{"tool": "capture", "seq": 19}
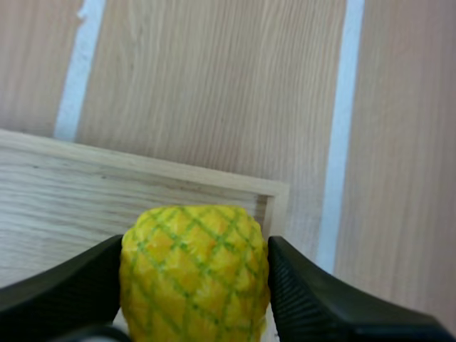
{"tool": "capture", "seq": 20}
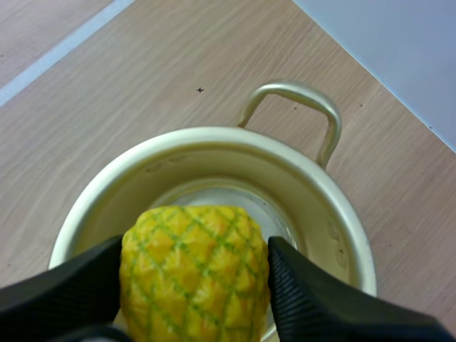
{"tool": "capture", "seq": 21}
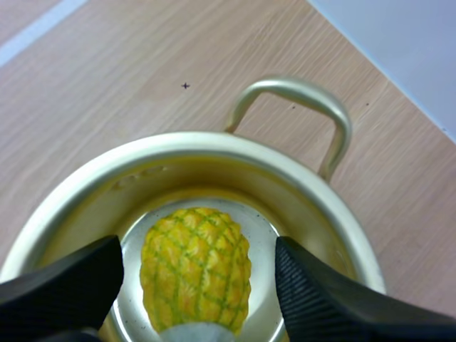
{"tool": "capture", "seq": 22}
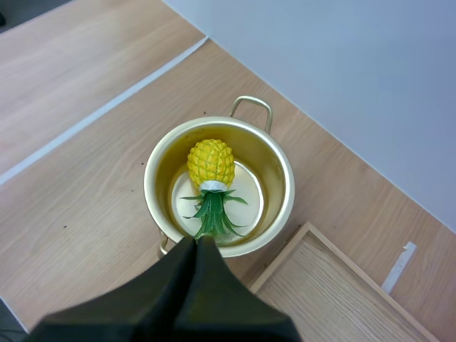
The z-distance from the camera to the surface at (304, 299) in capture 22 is 32 cm.
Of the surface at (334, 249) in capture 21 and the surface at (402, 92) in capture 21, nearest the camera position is the surface at (334, 249) in capture 21.
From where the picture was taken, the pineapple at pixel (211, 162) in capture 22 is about 32 cm away.
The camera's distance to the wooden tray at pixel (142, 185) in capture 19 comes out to 15 cm.
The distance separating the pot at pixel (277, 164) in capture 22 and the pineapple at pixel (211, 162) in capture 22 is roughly 8 cm.
